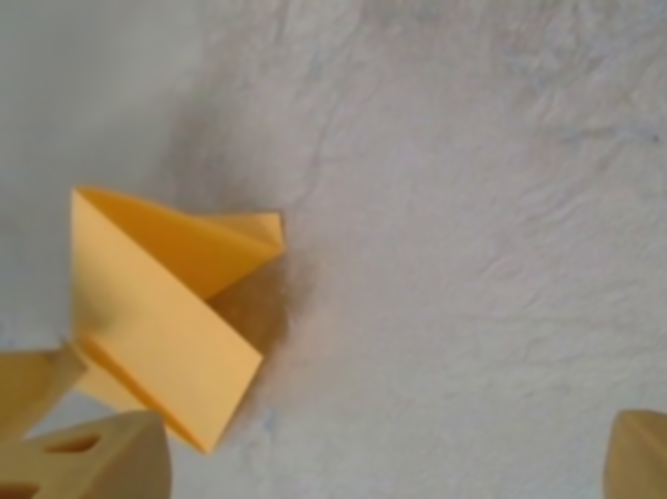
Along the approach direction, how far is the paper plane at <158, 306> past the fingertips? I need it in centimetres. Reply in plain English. The forward distance from the fingertips along the approach axis to the paper plane at <158, 306> is 15.3 centimetres.
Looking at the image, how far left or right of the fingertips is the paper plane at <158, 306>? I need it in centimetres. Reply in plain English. The lateral move that lines the hand up with the paper plane at <158, 306> is 9.2 centimetres to the left.
